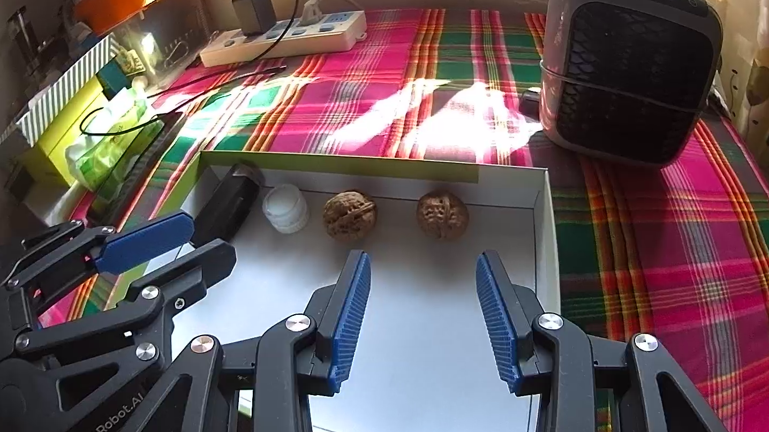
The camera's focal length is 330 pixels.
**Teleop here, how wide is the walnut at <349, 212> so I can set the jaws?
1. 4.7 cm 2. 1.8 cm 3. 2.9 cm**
3

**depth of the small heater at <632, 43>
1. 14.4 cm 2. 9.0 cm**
1

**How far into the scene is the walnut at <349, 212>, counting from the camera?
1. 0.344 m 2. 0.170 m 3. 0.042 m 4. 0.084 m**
2

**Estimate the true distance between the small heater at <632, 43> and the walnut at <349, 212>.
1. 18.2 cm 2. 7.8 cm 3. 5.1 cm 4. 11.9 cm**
1

